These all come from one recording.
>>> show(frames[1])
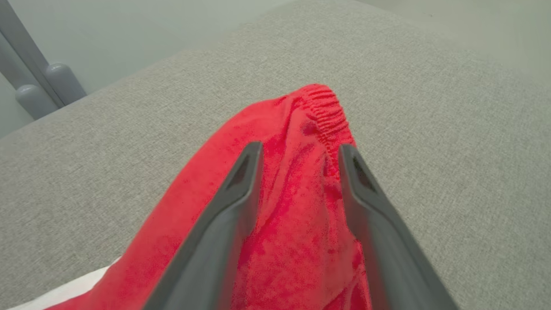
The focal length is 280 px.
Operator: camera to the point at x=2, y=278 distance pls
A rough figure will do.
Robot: 0.17 m
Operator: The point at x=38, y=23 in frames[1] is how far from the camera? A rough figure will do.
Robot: 0.43 m
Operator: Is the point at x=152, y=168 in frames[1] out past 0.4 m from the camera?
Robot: No
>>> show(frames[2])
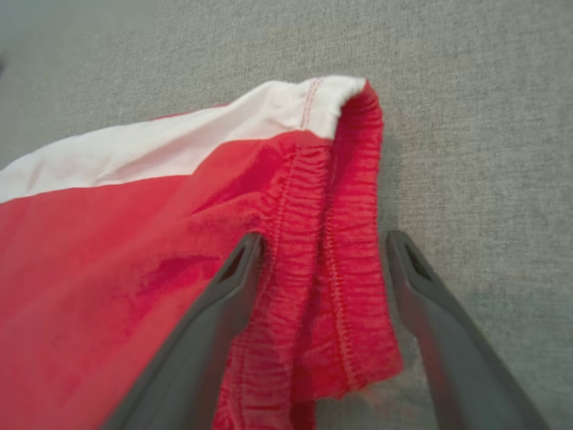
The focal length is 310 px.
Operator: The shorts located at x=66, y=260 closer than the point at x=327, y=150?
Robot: No
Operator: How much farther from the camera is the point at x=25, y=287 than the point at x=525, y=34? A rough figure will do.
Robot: 0.08 m
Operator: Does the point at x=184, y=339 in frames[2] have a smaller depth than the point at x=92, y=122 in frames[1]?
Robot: Yes
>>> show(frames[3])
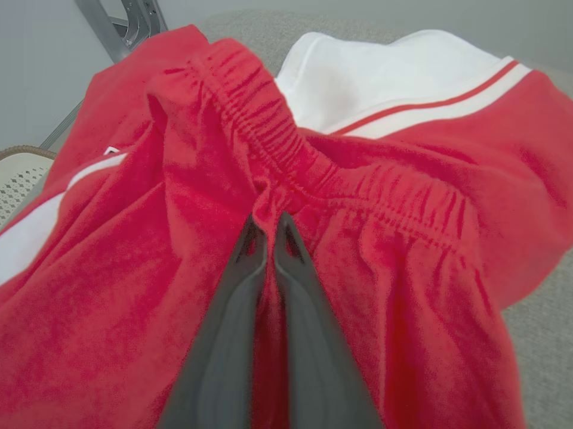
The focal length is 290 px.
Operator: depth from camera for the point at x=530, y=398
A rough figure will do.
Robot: 0.10 m
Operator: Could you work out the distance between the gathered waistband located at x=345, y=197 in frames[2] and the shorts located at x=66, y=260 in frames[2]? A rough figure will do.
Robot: 0.15 m
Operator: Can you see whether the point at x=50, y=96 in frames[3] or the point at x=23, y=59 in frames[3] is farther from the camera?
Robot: The point at x=50, y=96 in frames[3]
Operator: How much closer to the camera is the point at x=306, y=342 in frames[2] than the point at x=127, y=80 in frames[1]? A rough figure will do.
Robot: 0.20 m
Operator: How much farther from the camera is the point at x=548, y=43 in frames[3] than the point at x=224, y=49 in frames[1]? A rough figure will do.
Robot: 0.06 m
